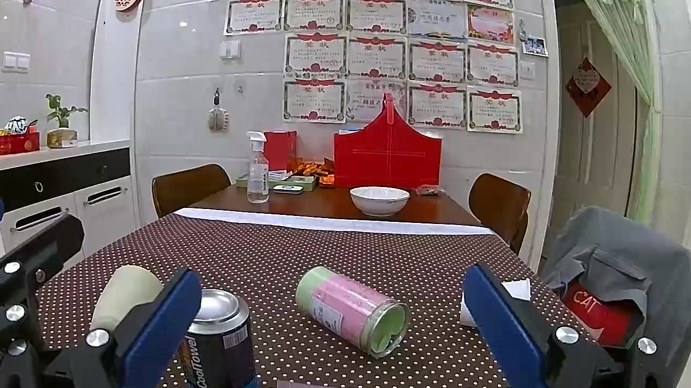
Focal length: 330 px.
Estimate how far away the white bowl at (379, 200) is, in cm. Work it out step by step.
Physical size ≈ 14.9 cm
Edges: (353, 202), (406, 202)
Apparent size = 406 − 353 = 53 px
Distance from the camera = focal length × physical size / apparent size = 330 × 14.9 / 53 = 92.8 cm
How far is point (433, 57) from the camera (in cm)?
138.4
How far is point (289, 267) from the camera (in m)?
0.567
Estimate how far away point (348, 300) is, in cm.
35.3
